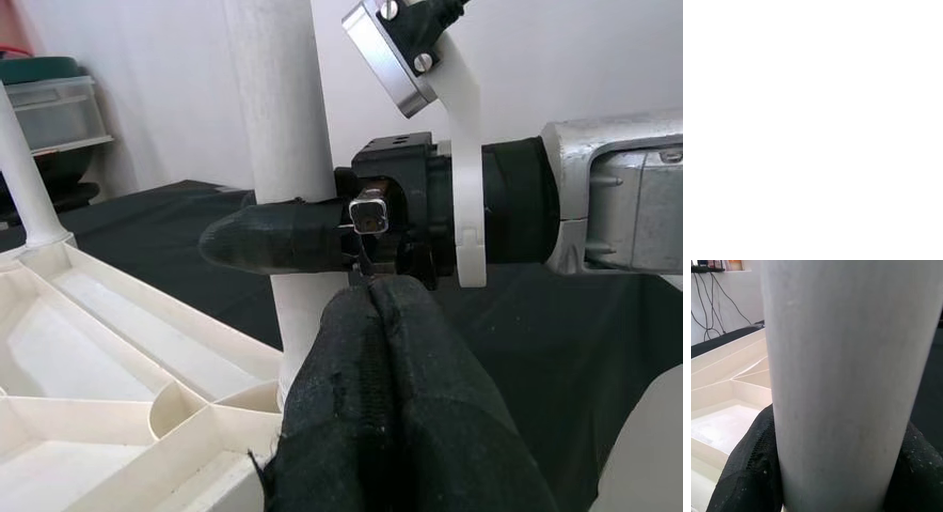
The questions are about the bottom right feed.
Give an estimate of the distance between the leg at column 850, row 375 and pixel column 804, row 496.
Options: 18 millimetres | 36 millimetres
36 millimetres
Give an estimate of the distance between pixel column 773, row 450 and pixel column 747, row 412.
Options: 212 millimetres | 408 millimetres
212 millimetres
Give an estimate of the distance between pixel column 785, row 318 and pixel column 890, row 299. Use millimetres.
23 millimetres
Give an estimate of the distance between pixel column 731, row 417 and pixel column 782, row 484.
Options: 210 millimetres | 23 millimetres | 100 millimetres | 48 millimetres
210 millimetres
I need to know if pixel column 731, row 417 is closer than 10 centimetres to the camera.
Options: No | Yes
No
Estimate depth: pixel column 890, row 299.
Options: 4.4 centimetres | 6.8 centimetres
4.4 centimetres
